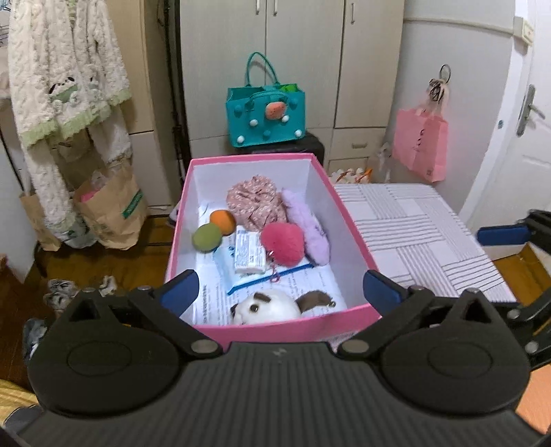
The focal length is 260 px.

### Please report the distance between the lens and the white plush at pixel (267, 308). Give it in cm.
about 22.5cm

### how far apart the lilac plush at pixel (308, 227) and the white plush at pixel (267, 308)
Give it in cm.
about 15.5cm

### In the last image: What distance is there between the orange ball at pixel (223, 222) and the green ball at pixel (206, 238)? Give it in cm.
about 4.1cm

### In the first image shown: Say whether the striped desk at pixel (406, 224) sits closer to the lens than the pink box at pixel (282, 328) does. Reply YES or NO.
NO

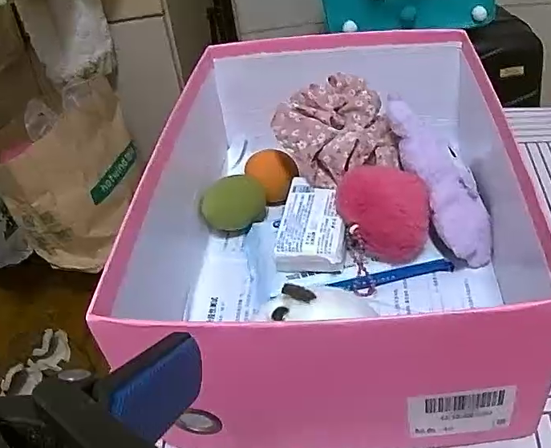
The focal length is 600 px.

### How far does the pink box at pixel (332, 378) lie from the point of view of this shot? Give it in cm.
about 24.0cm

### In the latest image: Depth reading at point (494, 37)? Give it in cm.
about 93.7cm

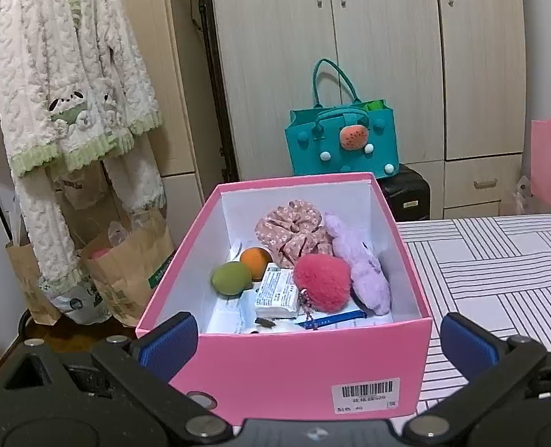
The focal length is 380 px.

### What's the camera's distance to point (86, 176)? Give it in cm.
about 123.8cm

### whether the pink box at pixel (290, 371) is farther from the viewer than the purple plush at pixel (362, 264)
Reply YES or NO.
NO

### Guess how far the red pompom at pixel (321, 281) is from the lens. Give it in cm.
about 36.2cm

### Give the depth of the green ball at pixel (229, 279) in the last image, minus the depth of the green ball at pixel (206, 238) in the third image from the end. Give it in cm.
6.7cm

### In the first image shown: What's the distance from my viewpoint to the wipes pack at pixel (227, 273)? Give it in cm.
about 33.3cm

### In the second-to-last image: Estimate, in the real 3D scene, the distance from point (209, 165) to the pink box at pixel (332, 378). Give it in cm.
about 23.6cm

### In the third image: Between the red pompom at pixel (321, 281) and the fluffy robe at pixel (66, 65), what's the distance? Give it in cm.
about 83.8cm

